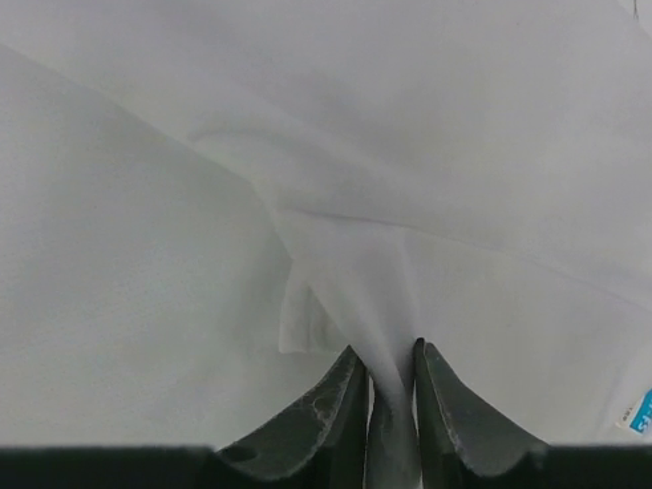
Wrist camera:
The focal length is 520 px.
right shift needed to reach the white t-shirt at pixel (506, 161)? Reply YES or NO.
YES.

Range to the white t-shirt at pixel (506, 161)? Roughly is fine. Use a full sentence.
In this image, the depth of the white t-shirt at pixel (506, 161) is roughly 173 mm.

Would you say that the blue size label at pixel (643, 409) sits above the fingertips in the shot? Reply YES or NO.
NO.

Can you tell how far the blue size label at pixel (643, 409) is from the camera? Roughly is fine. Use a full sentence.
The blue size label at pixel (643, 409) lies at roughly 226 mm from the camera.

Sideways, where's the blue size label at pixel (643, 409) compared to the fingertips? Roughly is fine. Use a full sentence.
The side offset from the fingertips to the blue size label at pixel (643, 409) works out to 110 mm to the right.

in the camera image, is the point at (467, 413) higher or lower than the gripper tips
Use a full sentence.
In the camera image, the point at (467, 413) appears lower than the gripper tips.

